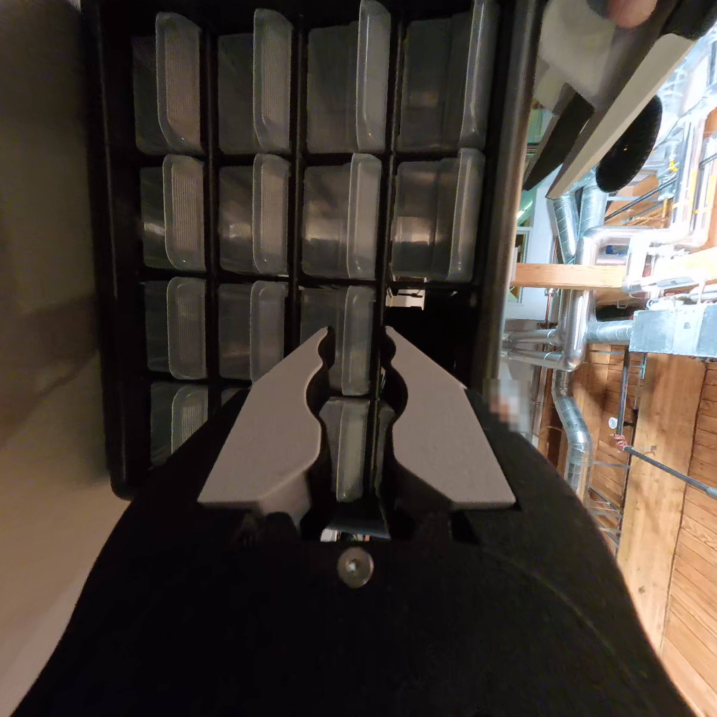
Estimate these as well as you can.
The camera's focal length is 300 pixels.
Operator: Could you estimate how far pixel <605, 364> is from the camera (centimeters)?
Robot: 370.9 cm
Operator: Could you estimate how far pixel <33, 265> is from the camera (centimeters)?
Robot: 13.8 cm
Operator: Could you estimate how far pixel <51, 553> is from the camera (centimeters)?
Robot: 15.4 cm
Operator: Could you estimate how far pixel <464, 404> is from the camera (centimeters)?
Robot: 8.8 cm
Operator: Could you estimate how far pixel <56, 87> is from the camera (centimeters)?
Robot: 14.2 cm
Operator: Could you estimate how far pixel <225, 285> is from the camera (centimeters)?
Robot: 16.4 cm
